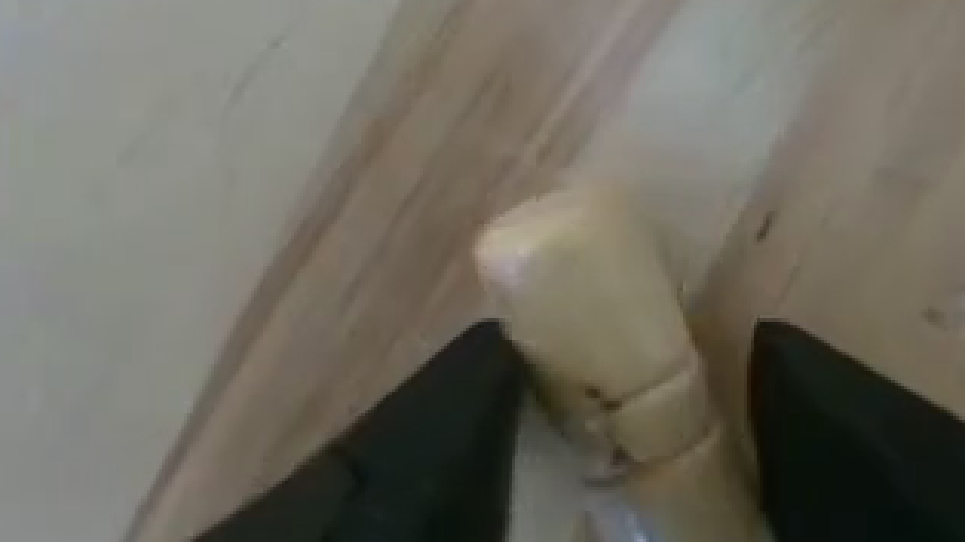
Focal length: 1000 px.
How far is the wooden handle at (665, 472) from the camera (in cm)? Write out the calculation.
True size ≈ 1.4 cm
Endpoints: (591, 507), (730, 442)
Size in pixels = √((730 − 591)² + (507 − 442)²) = 153 px
Distance from the camera = focal length × true size / size in pixels = 1000 × 1.4 / 153 = 9.2 cm
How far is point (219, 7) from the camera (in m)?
0.084
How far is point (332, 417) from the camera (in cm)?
9.1
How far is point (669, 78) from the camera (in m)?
0.091
